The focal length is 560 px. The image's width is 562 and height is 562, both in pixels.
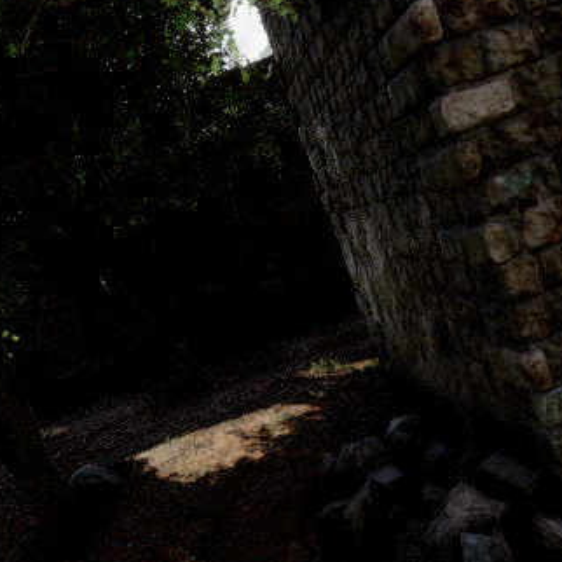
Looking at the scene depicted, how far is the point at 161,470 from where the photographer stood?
929 centimetres

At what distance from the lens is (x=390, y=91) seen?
5908 mm

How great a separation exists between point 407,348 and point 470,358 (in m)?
2.40

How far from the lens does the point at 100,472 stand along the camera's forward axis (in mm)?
9348

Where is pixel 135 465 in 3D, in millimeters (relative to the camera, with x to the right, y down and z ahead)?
(-2617, 3312, 10067)

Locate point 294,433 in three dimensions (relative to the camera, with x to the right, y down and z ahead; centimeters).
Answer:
(22, 250, 915)

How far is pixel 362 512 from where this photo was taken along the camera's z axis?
20.4 feet

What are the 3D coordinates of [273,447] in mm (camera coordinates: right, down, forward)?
(-117, 2634, 8845)

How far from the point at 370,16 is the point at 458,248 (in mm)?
2612

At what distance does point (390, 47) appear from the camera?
557 cm

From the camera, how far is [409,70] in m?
5.35

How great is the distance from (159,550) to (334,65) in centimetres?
665

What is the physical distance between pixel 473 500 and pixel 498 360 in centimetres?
141

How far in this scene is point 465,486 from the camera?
5558mm

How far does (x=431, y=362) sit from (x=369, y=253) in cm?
213

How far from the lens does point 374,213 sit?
8.21m

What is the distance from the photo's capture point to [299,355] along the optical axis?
1452 cm
